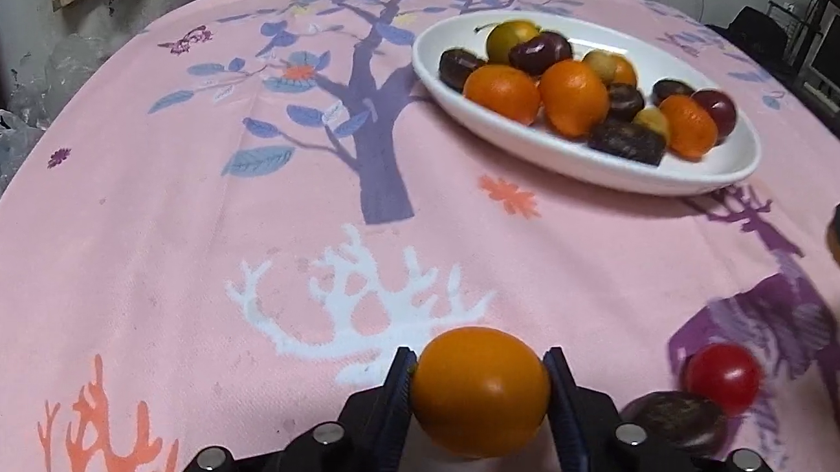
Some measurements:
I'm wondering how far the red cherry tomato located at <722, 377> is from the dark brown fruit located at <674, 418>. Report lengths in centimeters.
3.1 centimeters

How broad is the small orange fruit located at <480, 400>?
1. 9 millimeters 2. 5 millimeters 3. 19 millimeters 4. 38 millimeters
4.

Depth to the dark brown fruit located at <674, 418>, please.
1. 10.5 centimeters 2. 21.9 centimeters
1.

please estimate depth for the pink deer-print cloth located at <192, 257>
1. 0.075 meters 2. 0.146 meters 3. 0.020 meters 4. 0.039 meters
2.

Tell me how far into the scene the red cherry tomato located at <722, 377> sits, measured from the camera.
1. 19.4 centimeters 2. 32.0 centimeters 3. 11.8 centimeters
3.

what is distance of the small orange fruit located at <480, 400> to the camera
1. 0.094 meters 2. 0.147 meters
1.

